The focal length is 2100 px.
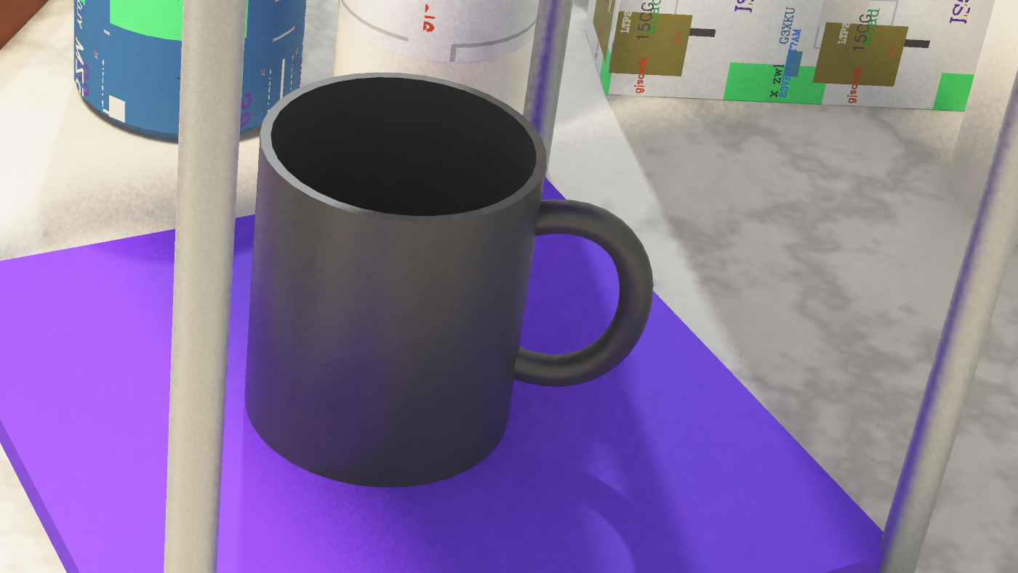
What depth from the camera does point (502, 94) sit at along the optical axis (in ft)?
2.59

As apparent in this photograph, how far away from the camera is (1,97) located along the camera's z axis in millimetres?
788

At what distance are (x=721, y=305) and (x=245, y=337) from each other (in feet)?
0.56

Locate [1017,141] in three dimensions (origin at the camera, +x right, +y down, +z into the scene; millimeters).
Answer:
(129, -37, 534)

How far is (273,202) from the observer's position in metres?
0.58

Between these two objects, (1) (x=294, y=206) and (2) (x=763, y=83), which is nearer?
(1) (x=294, y=206)

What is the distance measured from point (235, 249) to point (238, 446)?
10.4cm

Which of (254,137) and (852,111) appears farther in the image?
(852,111)

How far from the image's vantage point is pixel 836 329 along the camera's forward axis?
0.73 metres

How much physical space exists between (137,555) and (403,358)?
0.299 feet

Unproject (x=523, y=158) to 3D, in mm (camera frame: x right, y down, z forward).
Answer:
(4, -37, 614)

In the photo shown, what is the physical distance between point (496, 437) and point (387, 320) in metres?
0.07

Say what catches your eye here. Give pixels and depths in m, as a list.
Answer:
- mug (405, 297): 0.576 m

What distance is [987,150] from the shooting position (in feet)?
2.57

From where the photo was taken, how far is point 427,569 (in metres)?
0.59

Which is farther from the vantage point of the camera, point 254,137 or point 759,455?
point 254,137

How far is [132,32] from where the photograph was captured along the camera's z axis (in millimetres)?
750

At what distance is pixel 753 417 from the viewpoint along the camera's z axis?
2.179 ft
